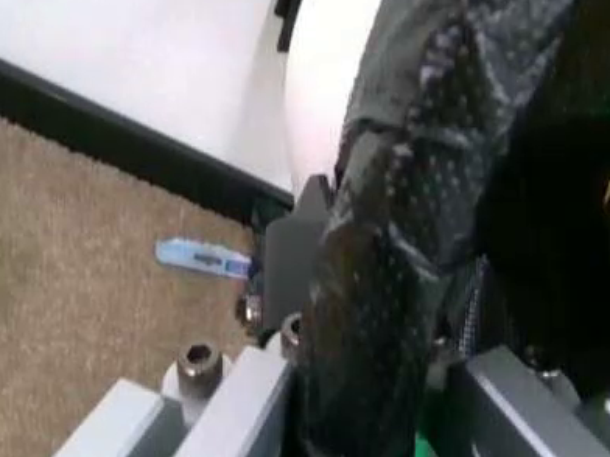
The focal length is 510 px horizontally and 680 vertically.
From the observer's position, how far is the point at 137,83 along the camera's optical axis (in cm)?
46.2

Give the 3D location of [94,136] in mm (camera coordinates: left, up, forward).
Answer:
(208, 68, 487)

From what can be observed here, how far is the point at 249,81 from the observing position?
1.536 ft

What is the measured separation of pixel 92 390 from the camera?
413 millimetres

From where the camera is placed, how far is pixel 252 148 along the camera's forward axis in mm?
519

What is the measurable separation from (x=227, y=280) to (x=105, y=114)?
175 mm

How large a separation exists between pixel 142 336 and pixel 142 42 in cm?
19.7

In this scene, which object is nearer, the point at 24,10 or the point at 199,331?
the point at 24,10

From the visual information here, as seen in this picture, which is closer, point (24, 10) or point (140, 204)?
point (24, 10)

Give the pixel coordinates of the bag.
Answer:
(416, 140)

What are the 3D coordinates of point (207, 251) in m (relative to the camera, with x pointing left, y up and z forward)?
(0.103, -0.018, 0.532)

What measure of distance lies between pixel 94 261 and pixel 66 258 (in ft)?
0.079

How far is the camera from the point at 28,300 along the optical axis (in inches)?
16.31

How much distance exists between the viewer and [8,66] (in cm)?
44.3

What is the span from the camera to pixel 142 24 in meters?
0.427

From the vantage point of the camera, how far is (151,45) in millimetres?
440

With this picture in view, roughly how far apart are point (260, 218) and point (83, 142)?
0.191 meters
